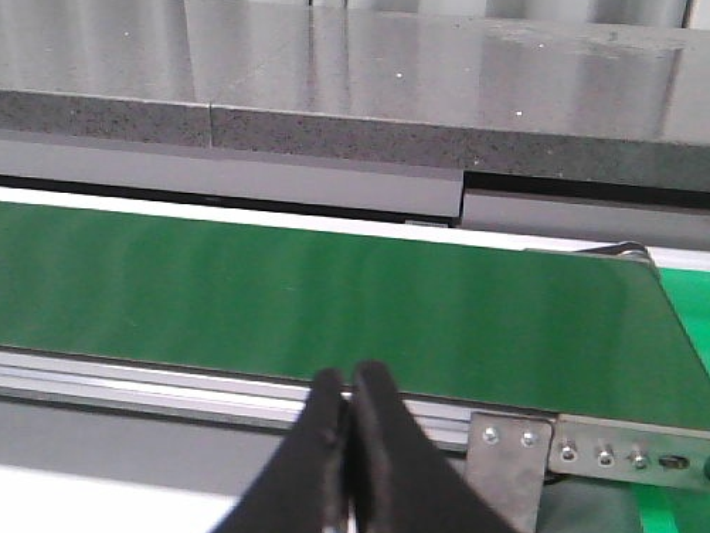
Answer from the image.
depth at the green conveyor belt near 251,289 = 15 in
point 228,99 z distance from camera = 24 in
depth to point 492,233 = 24 in
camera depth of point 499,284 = 16 in
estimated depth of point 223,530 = 3 in
